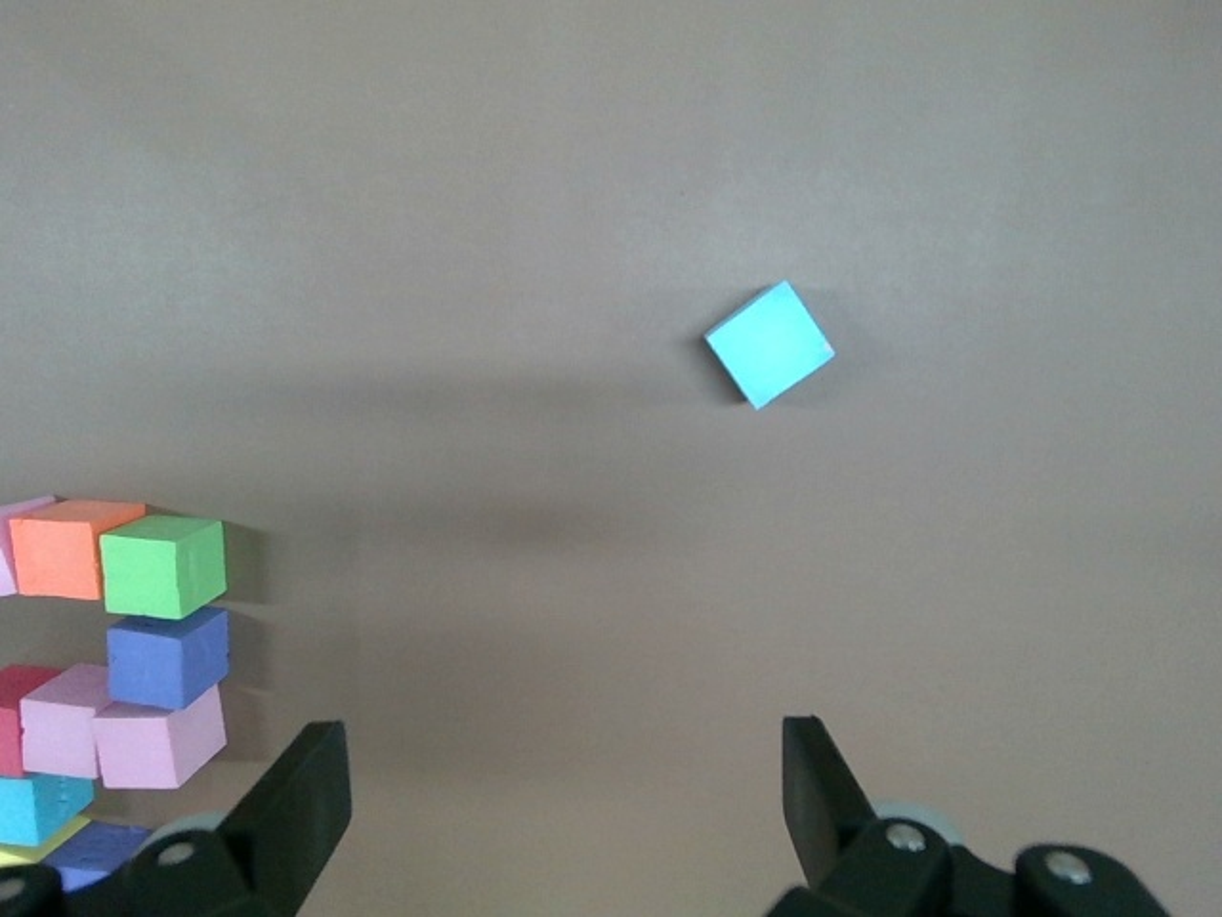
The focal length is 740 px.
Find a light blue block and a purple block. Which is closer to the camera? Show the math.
Light blue block: pixel (770, 344), depth ≈ 47.5 cm
Purple block: pixel (163, 660), depth ≈ 54.0 cm
Compare the depths: 47.5 < 54.0
Answer: light blue block
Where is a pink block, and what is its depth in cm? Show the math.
Location: (149, 746)
Opposite edges: (155, 708), (169, 787)
Apparent size = √((169 - 155)² + (787 - 708)²) = 80 px
Physical size ≈ 6.3 cm
Distance = focal length · physical size / apparent size = 740 · 6.3 / 80 = 58.3 cm
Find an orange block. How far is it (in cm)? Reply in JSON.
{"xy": [58, 558], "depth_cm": 53.2}
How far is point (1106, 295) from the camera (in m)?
0.51
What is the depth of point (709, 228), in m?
0.52
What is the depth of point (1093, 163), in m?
0.49
